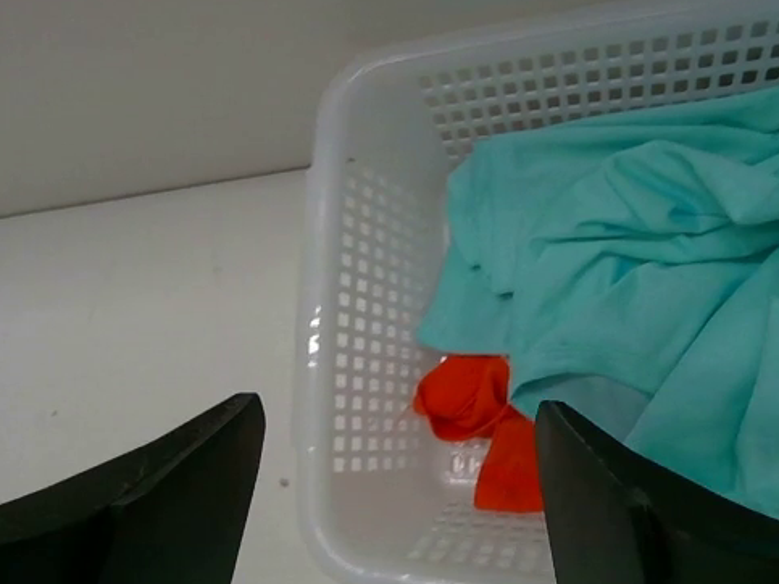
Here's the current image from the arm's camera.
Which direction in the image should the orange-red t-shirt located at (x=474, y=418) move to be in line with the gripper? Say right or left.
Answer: Left.
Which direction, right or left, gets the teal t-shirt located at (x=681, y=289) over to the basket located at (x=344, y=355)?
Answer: Left.
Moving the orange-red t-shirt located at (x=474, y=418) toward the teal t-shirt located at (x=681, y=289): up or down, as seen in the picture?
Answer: Up.
